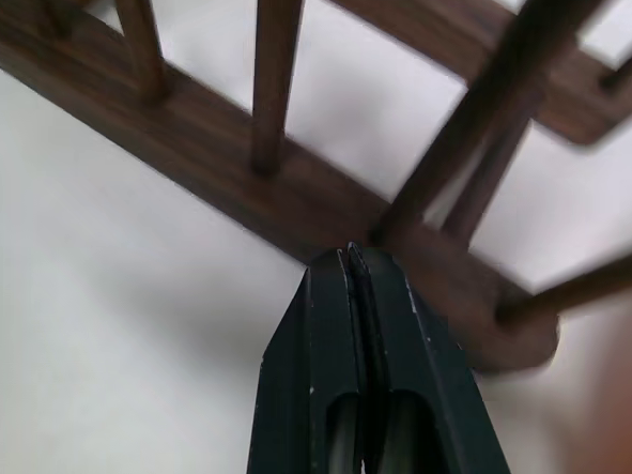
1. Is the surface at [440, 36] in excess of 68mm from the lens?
yes
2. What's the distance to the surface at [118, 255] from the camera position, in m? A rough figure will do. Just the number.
0.12
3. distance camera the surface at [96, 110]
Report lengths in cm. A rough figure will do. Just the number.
12
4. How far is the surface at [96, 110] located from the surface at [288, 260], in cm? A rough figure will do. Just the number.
7
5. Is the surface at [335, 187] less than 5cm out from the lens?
no
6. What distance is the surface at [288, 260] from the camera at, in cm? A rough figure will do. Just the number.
13
